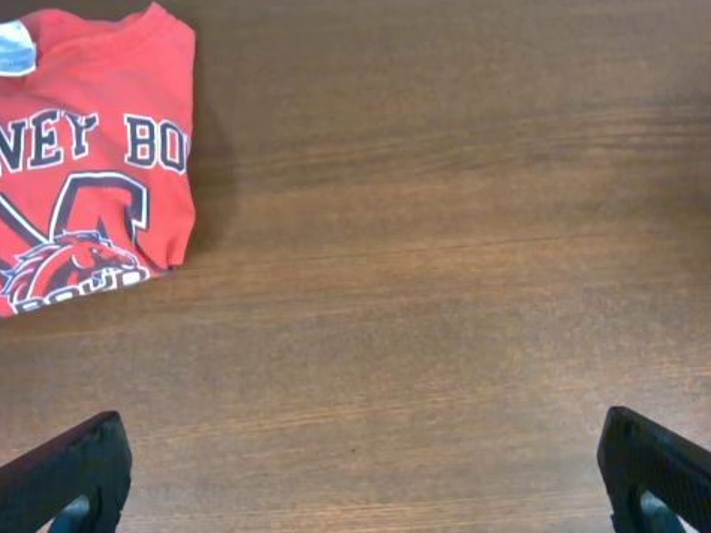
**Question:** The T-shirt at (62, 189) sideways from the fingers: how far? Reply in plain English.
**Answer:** Measured left/right from the fingertips, the T-shirt sits 18.7 cm to the left.

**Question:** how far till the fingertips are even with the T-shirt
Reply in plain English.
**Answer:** In the gripper's forward direction, the gap from the tips to the T-shirt measures 21.5 cm.

